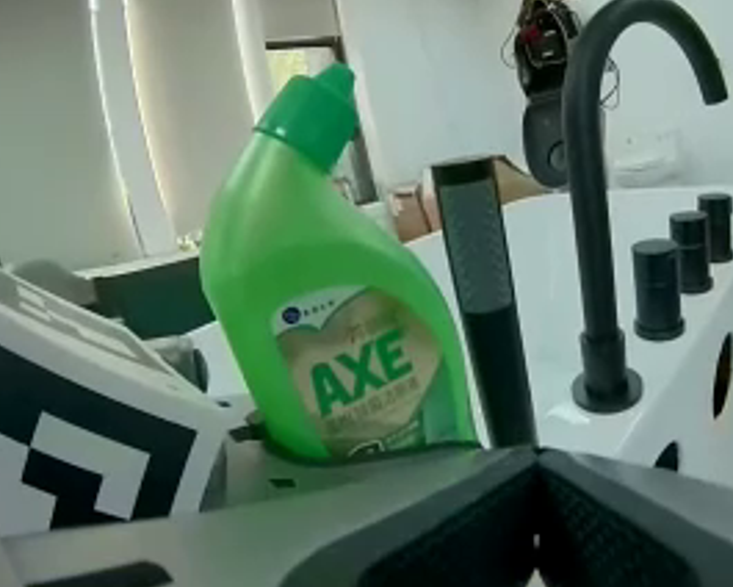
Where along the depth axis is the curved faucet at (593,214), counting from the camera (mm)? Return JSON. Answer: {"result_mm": 217}
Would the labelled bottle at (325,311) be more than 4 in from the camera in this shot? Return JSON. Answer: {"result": true}
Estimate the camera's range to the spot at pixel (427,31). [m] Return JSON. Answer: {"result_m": 3.331}
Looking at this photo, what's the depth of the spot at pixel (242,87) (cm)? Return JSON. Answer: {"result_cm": 291.5}
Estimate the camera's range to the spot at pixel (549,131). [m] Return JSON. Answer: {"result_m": 1.461}
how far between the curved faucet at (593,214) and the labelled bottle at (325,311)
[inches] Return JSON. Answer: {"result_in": 6.7}
